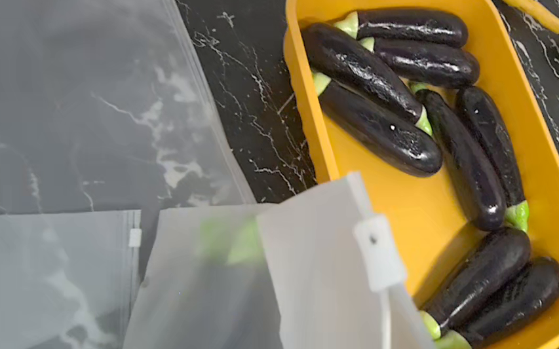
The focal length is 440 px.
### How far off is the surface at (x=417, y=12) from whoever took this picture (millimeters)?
443 millimeters

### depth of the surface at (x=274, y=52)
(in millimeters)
430 millimeters

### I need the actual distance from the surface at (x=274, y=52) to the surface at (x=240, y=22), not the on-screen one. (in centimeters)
4.0 centimeters

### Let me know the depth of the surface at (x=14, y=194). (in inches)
13.7 inches

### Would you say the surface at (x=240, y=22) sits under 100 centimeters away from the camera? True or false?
true

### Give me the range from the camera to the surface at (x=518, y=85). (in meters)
0.417 meters

